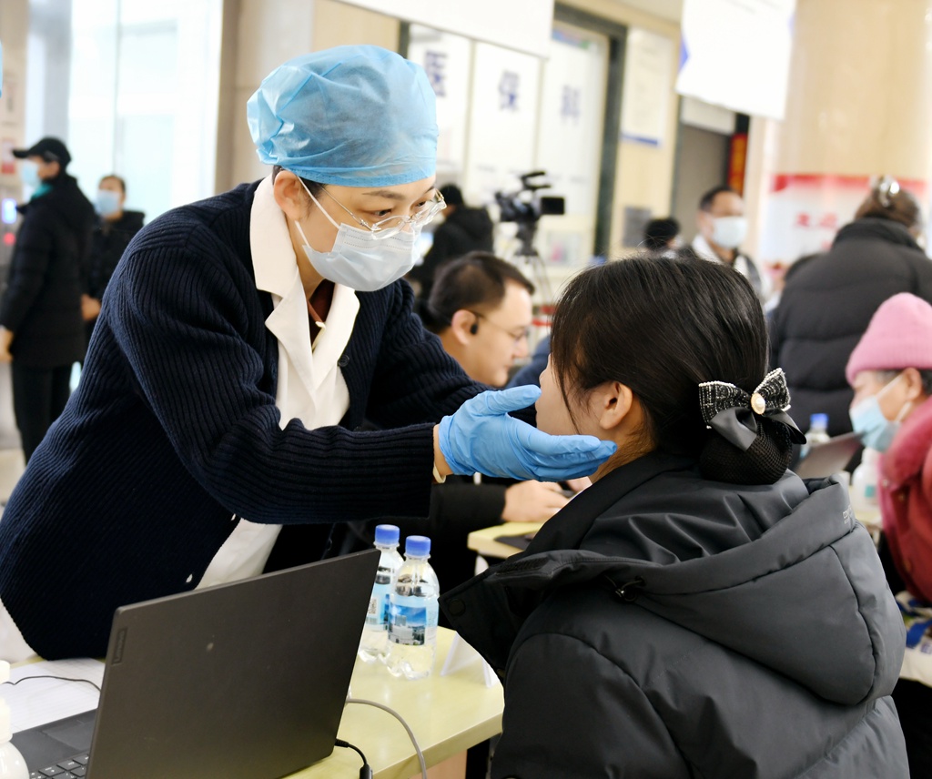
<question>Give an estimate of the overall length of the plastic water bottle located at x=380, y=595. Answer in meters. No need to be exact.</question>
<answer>~0.2 m</answer>
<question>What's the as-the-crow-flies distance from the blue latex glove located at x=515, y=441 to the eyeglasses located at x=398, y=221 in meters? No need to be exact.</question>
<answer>~0.4 m</answer>
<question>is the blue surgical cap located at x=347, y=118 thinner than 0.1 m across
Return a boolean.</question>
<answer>false</answer>
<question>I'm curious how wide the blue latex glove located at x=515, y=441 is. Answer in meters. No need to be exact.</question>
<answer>~0.1 m</answer>
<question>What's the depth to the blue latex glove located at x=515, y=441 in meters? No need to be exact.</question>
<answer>~1.8 m</answer>
